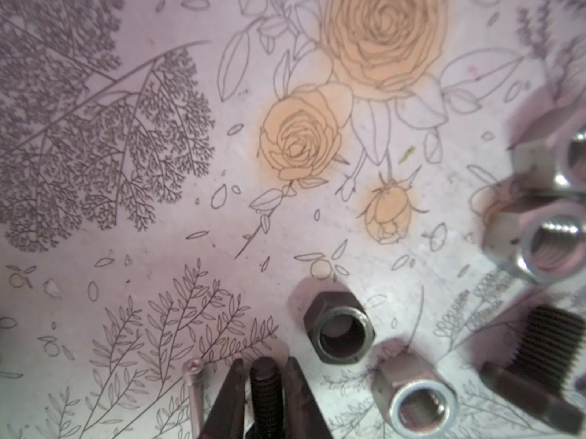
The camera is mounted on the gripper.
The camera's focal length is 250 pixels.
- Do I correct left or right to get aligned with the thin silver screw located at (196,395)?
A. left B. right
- A
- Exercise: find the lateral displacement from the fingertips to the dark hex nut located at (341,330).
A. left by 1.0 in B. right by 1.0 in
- B
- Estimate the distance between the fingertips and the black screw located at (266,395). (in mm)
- 12 mm
